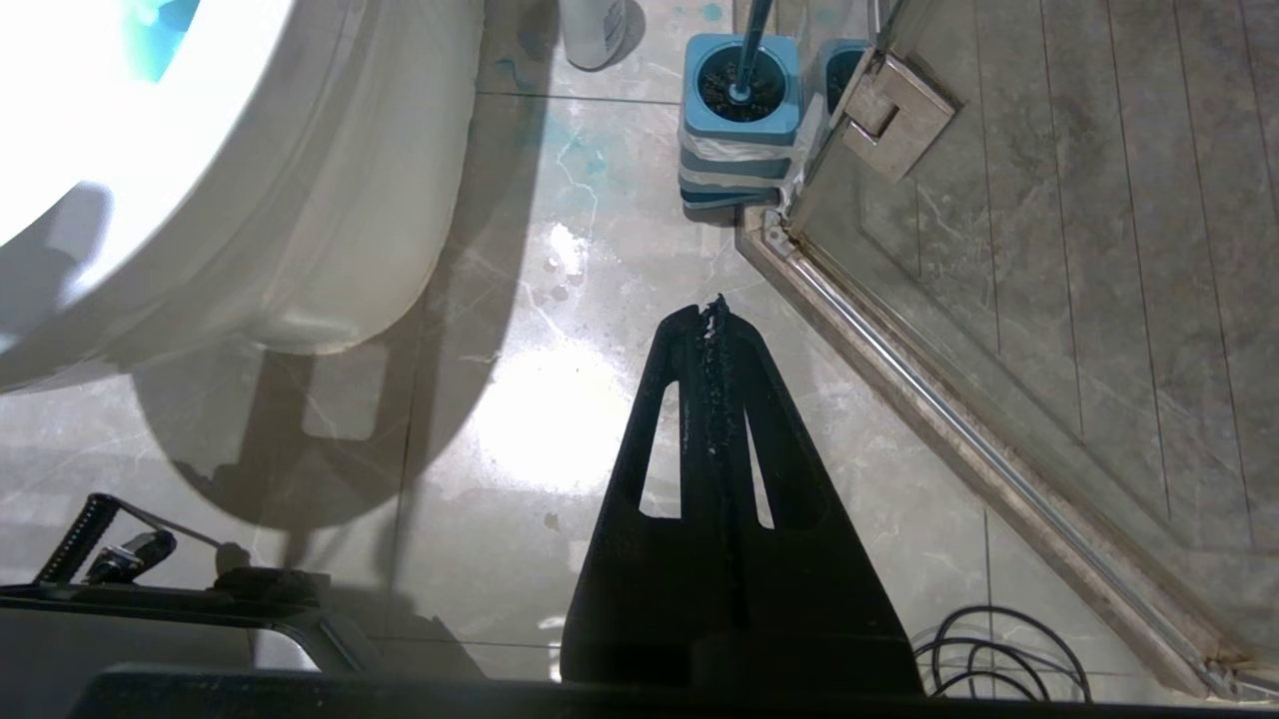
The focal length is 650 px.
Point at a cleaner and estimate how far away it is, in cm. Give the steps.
Pixel: (588, 36)
Edges: (562, 34), (625, 34)
Span in pixels = 625 − 562 = 63 px
Real span ≈ 7.4 cm
Distance from the camera = focal length × real span / span in pixels = 650 × 7.4 / 63 = 76.3 cm
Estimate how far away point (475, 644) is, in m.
0.620
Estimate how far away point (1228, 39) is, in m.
0.264
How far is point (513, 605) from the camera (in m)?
0.630
